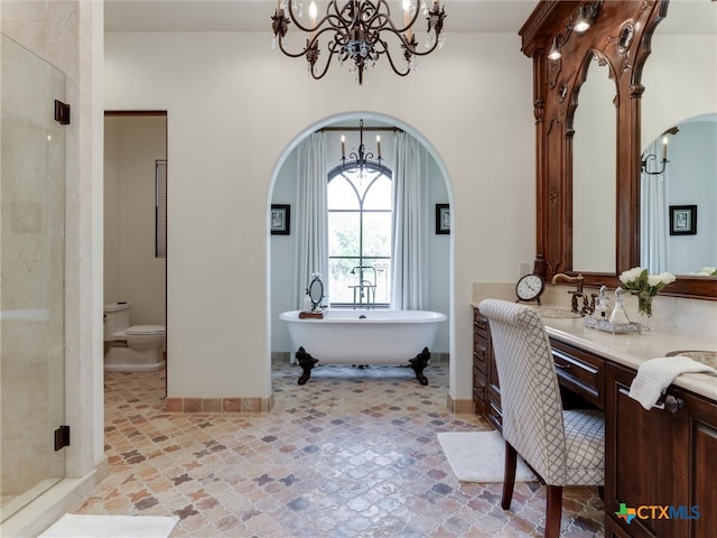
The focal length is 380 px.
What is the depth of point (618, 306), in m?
1.843
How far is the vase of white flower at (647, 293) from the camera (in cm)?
180.8
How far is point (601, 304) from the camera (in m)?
2.043
